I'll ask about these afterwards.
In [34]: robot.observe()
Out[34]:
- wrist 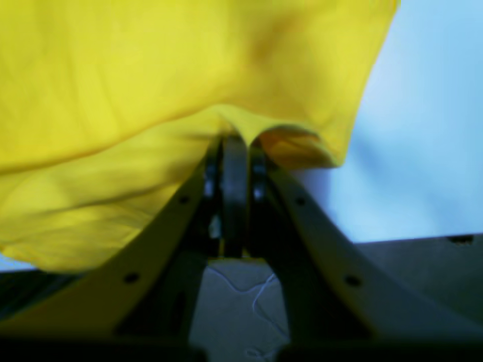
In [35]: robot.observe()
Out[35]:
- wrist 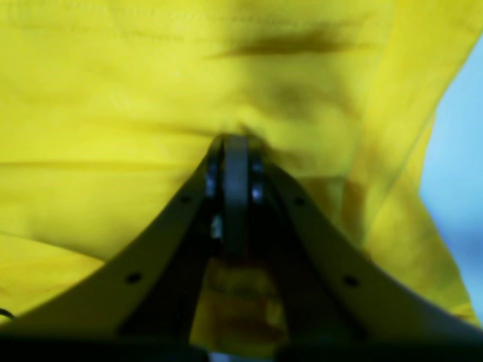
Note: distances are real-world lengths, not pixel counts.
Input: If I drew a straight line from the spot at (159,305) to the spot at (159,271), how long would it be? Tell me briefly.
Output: Roughly 0.3 inches.
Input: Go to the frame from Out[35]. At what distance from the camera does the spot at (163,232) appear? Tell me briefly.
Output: 2.9 inches, roughly.
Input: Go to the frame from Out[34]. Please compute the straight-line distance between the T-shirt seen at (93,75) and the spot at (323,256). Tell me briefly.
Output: ~5.6 inches
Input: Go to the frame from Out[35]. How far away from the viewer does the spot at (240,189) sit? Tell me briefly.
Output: 3.6 inches or so.
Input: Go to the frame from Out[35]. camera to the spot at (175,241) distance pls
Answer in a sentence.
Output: I'd say 2.7 inches.
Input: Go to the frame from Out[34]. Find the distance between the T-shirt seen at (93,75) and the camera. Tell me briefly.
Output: Roughly 5.5 inches from the viewpoint.
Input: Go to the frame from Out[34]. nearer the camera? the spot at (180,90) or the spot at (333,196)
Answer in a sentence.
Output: It looks like the spot at (180,90) is nearer.
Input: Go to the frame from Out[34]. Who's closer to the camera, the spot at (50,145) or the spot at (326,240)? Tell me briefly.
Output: Should be the spot at (326,240).
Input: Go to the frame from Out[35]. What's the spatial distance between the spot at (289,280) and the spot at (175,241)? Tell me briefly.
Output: Around 1.3 inches, point to point.
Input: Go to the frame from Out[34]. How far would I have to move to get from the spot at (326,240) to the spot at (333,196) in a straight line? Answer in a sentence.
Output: That's roughly 4.6 inches.
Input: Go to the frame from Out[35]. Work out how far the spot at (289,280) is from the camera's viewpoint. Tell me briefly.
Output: About 3.1 inches from the camera.
